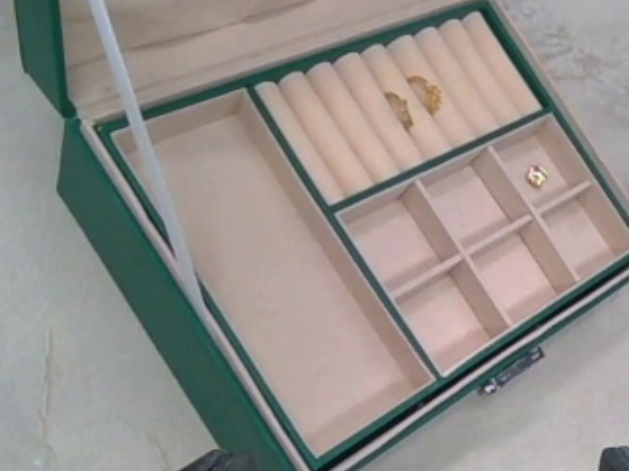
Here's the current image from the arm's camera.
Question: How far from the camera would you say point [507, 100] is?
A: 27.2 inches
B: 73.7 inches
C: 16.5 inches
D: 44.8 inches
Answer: C

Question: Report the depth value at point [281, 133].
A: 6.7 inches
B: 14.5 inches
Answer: B

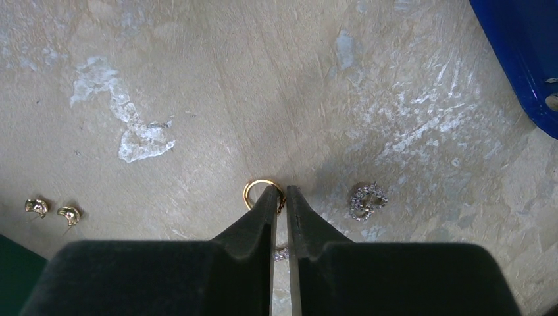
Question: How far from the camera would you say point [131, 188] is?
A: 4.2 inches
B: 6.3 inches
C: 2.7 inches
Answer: B

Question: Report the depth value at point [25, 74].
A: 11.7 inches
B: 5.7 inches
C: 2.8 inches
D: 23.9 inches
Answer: B

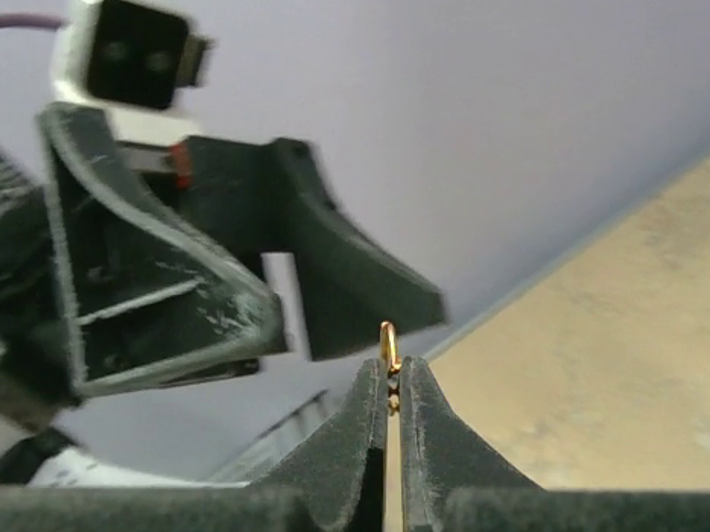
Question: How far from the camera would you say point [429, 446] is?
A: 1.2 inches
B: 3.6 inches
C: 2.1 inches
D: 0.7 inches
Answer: B

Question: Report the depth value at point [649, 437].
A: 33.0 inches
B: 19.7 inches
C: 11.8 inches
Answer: B

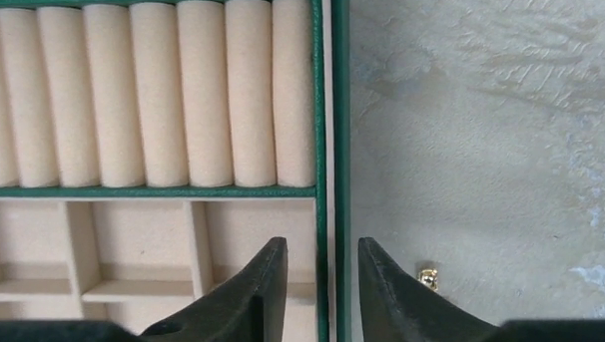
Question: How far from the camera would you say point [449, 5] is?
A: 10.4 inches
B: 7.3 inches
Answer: B

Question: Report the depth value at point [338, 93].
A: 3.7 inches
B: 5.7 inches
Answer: B

